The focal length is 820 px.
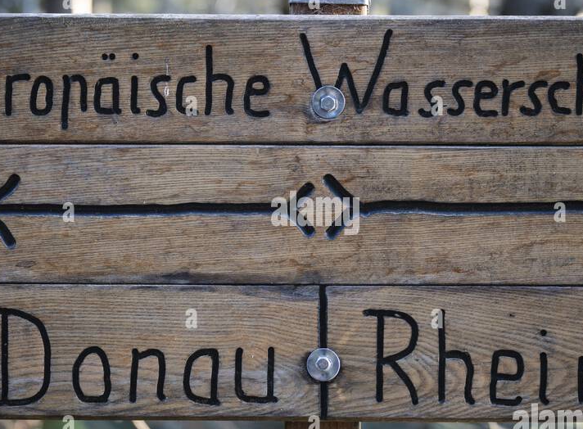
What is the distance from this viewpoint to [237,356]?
4.71ft

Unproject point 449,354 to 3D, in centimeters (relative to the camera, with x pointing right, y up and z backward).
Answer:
(28, -25, -144)

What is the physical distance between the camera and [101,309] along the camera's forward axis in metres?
1.45

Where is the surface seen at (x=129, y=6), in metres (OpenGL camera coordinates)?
(-4.21, 5.42, -21.80)

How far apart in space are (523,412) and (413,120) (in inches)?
21.7

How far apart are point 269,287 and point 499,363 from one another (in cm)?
43

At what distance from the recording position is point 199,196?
1463 mm

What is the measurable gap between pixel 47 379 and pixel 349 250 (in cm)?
58

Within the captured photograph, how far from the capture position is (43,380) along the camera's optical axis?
1443mm

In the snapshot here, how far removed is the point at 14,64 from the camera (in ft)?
4.92

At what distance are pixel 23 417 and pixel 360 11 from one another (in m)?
0.96

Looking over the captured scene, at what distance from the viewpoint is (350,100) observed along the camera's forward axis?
1469 millimetres

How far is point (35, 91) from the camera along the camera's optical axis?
4.90 feet

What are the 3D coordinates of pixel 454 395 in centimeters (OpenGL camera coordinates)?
(29, -32, -143)

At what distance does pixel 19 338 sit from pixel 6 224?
0.66ft

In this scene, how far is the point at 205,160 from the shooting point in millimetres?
1471

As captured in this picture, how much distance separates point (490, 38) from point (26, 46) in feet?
2.74

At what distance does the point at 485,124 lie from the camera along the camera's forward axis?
1.47 m
